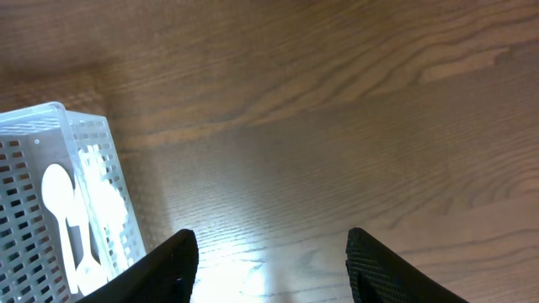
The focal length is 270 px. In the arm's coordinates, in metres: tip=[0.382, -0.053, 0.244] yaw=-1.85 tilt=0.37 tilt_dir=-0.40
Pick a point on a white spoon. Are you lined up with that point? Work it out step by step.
White spoon: at (56, 188)
Where the gripper would land: (258, 164)
Error right in the picture ~ -0.251 m
Error up in the picture ~ -0.031 m
Picture right, in the arm's axes = (cos(yaw), sin(yaw)) = (cos(-1.85), sin(-1.85)) = (-0.276, -0.961)
Picture up, in the arm's axes = (-sin(yaw), cos(yaw)) = (0.961, -0.276)
Move = error right * picture right + error up * picture up = -0.251 * (-0.276, -0.961) + (-0.031) * (0.961, -0.276) = (0.039, 0.250) m
New position = tip + move = (0.382, -0.053) + (0.039, 0.250) = (0.421, 0.197) m
Length of the move = sqrt(0.039**2 + 0.250**2) = 0.253 m
Lined up (within 0.02 m)? 0.253 >= 0.02, so no
